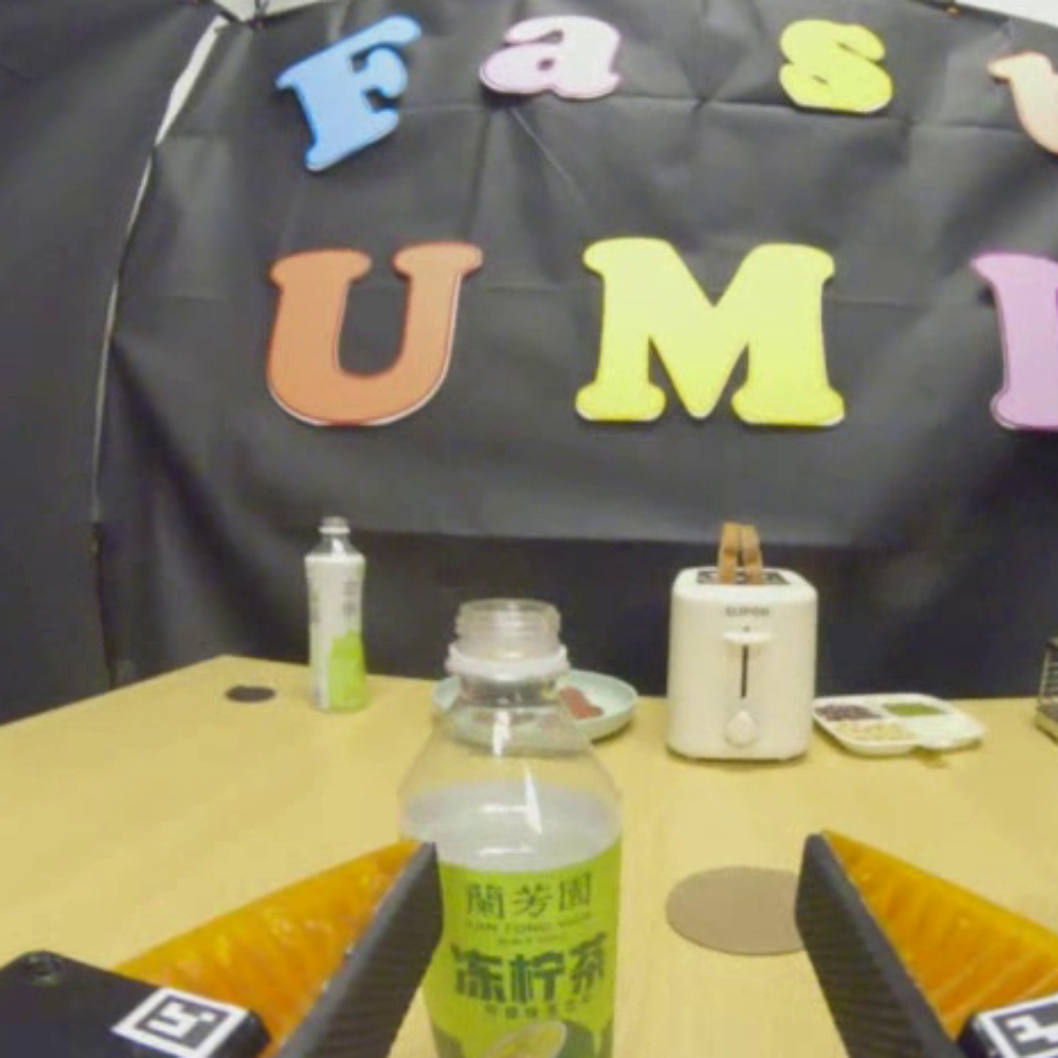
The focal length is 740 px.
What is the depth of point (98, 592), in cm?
88.5
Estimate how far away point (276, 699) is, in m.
0.724
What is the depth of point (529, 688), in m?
0.173
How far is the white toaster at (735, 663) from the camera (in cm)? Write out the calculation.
Physical size ≈ 12.7 cm
Edge pixels: (670, 663), (815, 663)
Size in the image = 815 - 670 = 145 px
Depth = focal length × physical size / size in the image = 740 × 12.7 / 145 = 64.8 cm
